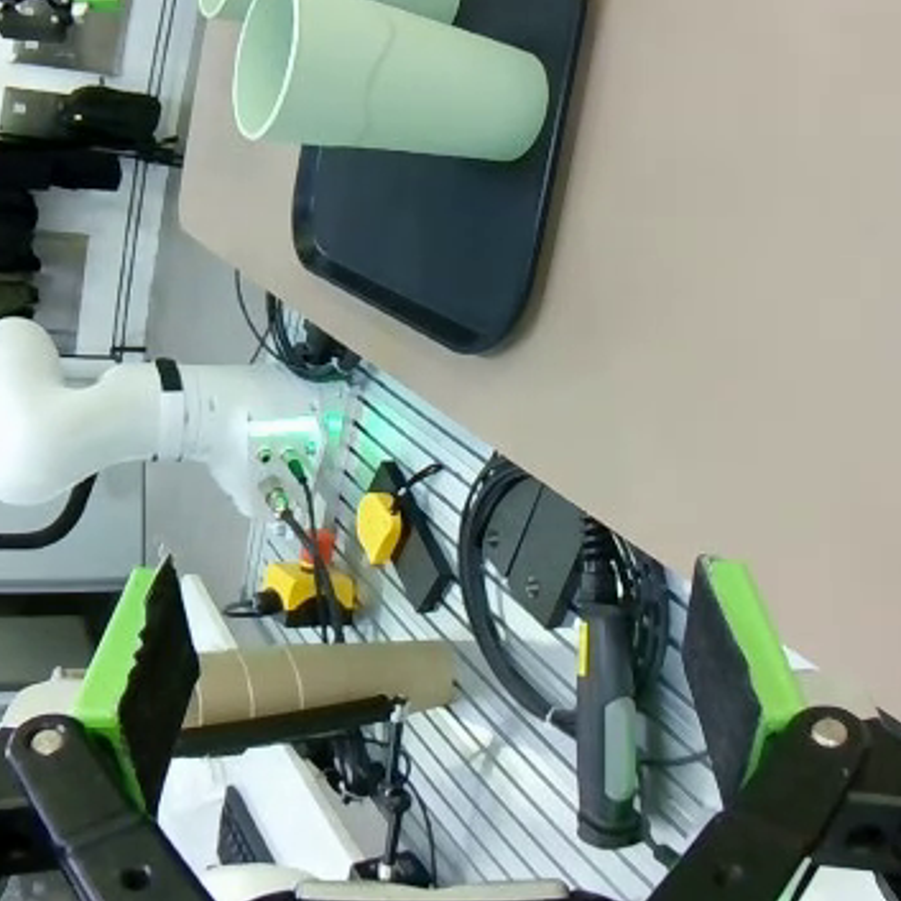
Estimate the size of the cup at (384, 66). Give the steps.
Actual span ≈ 17.3 cm
Opposite edges: (238, 53), (548, 82)
Apparent span = √((548 - 238)² + (82 - 53)²) = 311 px
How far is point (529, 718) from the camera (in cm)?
71.7
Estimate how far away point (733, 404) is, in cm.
38.7
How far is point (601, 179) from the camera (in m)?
0.468
